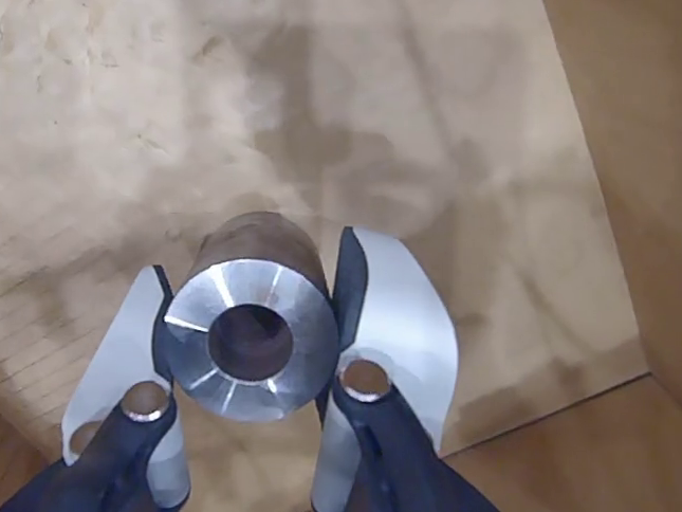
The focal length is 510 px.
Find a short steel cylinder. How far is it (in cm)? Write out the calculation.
Pixel: (253, 346)
Endpoints: (167, 340), (326, 300)
Span in the image = √((326 - 167)² + (340 - 300)²) = 164 px
Real span ≈ 3.4 cm
Depth = focal length · real span / span in the image = 510 · 3.4 / 164 = 10.6 cm
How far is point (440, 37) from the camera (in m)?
0.136
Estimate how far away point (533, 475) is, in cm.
18.6
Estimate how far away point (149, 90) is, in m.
0.141
